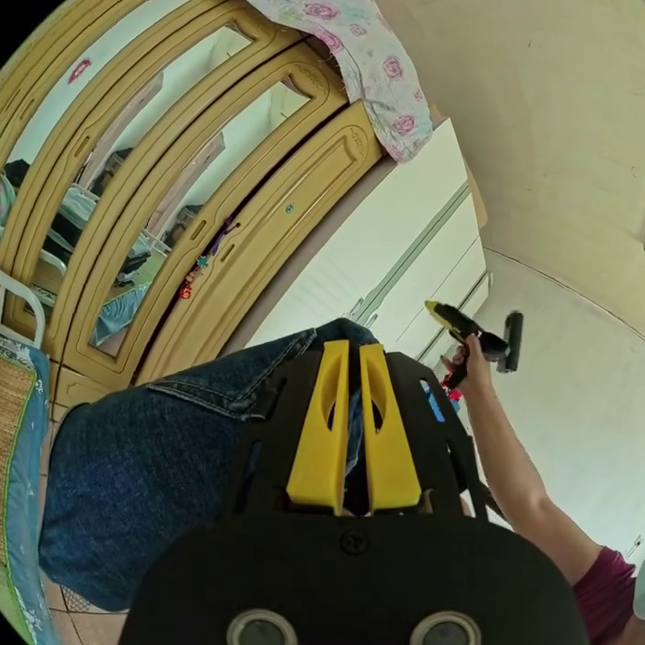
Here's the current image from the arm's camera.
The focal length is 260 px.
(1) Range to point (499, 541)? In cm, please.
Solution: 3.5 cm
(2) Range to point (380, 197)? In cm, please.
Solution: 127.3 cm
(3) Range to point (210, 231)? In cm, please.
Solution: 100.8 cm
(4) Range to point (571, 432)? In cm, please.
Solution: 170.5 cm
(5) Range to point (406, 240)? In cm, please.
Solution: 152.0 cm
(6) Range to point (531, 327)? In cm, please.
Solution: 238.9 cm
